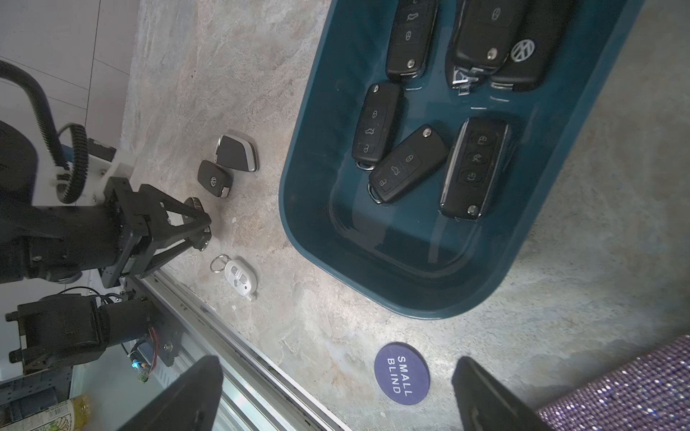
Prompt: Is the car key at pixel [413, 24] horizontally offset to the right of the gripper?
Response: yes

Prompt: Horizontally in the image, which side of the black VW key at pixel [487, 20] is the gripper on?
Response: left

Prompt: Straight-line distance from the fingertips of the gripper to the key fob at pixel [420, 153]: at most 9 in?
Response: yes

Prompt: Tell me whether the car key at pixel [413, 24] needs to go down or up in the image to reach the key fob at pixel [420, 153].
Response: down

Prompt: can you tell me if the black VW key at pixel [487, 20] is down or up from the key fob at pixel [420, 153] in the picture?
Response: up

